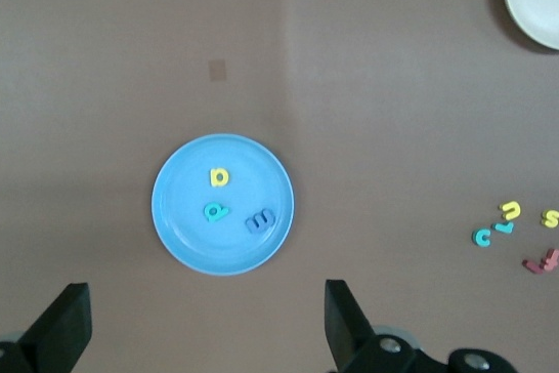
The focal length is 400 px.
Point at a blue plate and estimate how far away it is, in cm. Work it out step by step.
Pixel: (223, 220)
Edges: (152, 204), (293, 204)
Span in the image = 293 - 152 = 141 px
True span ≈ 19.8 cm
Depth = focal length * true span / span in the image = 400 * 19.8 / 141 = 56.2 cm
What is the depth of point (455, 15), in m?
0.566
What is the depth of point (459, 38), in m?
0.567
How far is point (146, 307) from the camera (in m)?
0.582
